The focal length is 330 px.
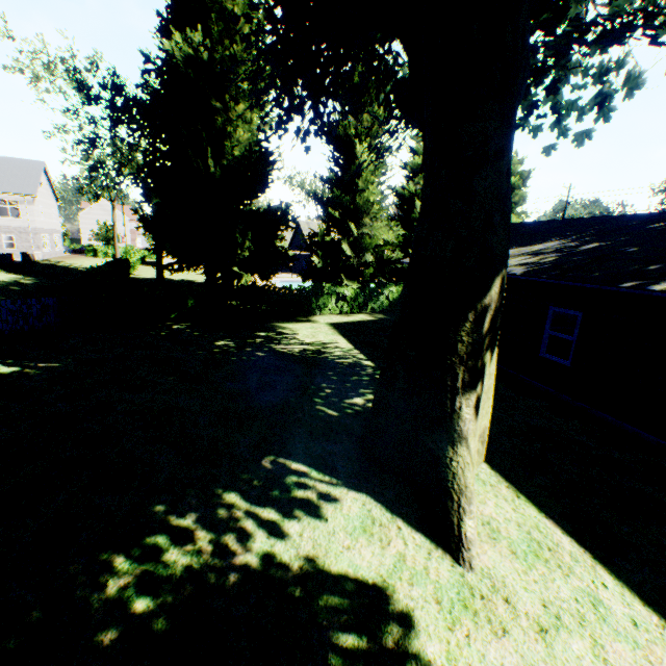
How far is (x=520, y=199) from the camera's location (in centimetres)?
2695

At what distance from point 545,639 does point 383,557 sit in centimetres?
190

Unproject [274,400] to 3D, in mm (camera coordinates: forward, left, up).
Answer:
(8992, 1588, -1812)

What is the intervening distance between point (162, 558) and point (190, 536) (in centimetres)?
42

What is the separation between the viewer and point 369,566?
14.5ft

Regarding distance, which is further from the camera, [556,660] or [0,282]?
[0,282]

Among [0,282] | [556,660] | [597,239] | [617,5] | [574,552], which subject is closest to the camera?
[556,660]

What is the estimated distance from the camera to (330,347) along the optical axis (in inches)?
554

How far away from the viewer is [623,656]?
140 inches

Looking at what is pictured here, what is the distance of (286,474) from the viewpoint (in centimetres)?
611

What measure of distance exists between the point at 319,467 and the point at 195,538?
7.83 feet

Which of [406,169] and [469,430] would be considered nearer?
[469,430]

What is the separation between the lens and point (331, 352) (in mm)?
13375

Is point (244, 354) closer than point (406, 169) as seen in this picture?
Yes

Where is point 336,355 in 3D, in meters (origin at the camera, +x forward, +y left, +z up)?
(13.02, -0.14, -0.88)

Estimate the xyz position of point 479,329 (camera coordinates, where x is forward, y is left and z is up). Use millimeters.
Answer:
(5164, -2267, 56)

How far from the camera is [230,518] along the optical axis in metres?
5.06

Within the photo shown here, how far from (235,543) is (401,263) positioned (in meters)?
22.1

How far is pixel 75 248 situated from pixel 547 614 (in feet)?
302

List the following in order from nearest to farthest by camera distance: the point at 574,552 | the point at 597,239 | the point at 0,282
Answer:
1. the point at 574,552
2. the point at 597,239
3. the point at 0,282

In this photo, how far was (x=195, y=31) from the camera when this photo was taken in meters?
19.9

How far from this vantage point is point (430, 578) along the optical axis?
4301 mm

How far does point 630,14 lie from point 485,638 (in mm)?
13493
